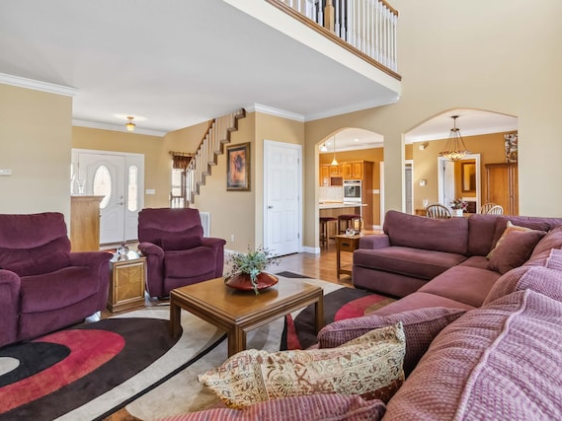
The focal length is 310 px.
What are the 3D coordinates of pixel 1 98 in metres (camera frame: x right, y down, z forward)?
(-3.55, -1.43, 4.16)

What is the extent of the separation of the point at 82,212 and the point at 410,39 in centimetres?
583

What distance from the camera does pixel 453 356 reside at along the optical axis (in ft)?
1.80

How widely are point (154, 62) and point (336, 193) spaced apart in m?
7.43

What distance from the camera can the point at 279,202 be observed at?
18.6 ft

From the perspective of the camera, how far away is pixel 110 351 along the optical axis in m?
2.31

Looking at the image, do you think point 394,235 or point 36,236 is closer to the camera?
point 36,236

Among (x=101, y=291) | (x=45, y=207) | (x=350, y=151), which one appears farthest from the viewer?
(x=350, y=151)

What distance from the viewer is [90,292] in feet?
9.08

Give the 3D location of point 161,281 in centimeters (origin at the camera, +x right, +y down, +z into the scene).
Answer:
(-125, 75, 336)

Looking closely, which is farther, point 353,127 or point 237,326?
point 353,127

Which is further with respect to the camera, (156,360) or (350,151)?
(350,151)

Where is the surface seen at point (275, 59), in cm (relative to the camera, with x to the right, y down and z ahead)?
(-6, -168, 349)

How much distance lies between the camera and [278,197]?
18.5ft

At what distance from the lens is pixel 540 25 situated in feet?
11.8

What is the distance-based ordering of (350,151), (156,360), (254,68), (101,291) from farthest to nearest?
1. (350,151)
2. (254,68)
3. (101,291)
4. (156,360)

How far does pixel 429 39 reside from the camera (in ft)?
14.8

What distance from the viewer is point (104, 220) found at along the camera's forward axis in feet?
22.8

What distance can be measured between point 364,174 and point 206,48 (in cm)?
703

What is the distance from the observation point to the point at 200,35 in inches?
117

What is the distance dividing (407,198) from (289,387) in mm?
9706

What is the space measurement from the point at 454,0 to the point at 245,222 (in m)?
4.59

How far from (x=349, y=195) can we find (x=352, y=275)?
629cm
